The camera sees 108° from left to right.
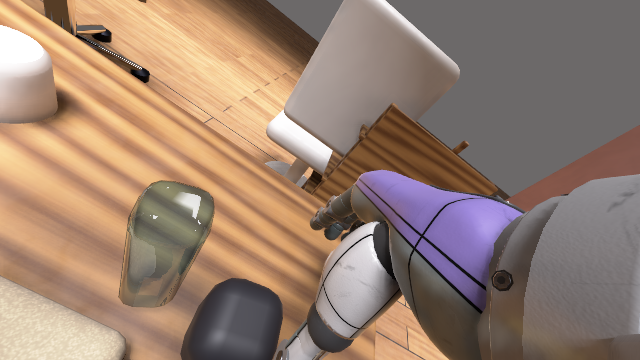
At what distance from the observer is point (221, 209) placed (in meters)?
0.394

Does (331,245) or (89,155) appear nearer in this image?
(89,155)

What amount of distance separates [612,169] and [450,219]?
4400 mm

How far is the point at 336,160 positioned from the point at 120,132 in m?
0.899

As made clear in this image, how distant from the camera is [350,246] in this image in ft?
0.297

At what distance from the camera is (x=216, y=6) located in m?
3.036

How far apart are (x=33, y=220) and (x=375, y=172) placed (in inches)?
14.66

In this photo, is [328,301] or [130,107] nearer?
[328,301]

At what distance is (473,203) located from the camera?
0.067m

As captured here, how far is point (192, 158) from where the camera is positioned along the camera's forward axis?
425 millimetres

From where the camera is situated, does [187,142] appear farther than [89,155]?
Yes

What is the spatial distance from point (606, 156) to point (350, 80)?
401.6 centimetres

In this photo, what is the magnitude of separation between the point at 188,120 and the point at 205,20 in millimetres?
2867

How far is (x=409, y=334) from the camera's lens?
1.451m

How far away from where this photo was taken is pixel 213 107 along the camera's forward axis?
1766mm

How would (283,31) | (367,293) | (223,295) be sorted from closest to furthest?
1. (367,293)
2. (223,295)
3. (283,31)

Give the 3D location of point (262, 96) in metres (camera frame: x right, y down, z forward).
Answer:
(-0.551, -0.800, 2.262)

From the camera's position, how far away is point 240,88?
213.5 cm

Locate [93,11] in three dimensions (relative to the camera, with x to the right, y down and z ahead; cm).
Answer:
(-162.7, -121.1, 169.7)

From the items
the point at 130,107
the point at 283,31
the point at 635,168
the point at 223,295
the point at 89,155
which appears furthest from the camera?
the point at 283,31

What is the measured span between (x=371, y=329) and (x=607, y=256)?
45.3cm

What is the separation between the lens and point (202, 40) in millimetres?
2297

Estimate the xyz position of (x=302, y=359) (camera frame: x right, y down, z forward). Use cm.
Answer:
(-0.8, 8.0, 10.6)
